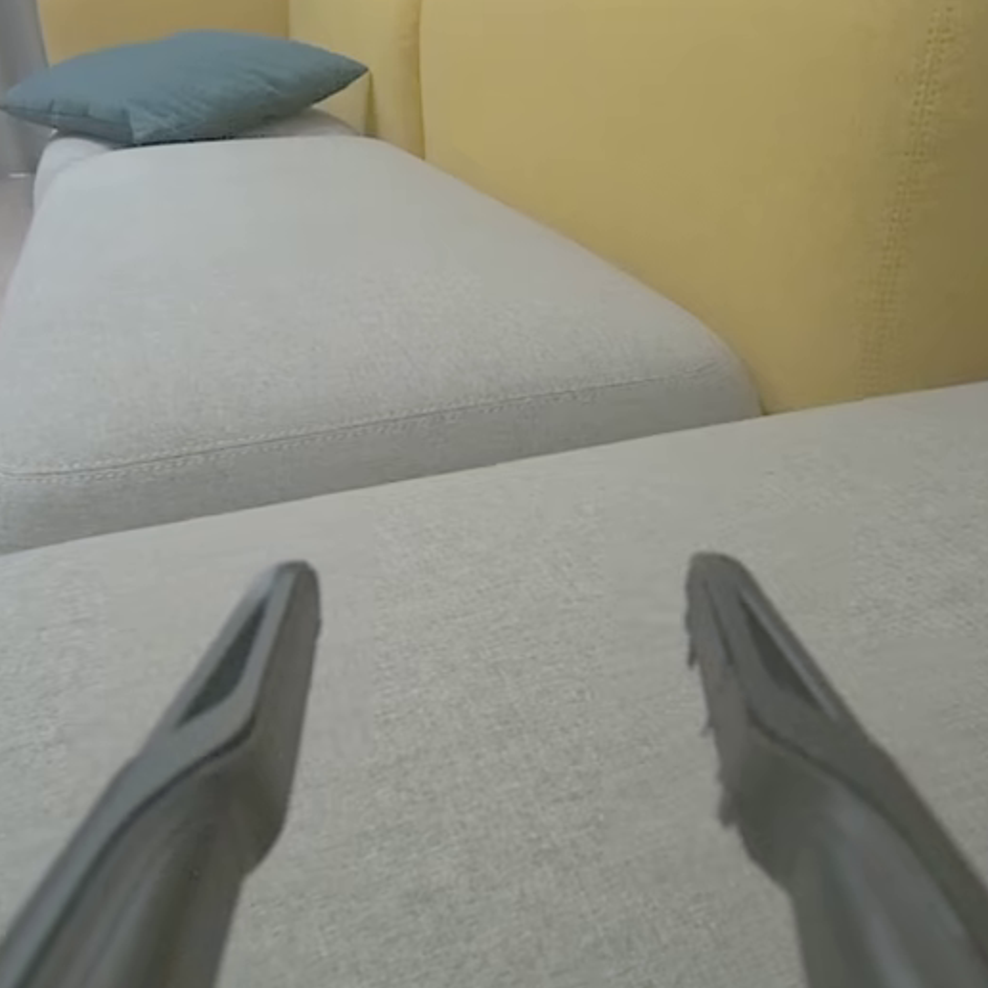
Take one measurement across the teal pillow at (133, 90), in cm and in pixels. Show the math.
True size ≈ 65.2 cm
Opposite edges: (0, 101), (365, 71)
Size in pixels = √((365 − 0)² + (101 − 71)²) = 366 px
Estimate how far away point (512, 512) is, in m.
0.40
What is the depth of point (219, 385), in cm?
60.3
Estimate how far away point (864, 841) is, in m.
0.07
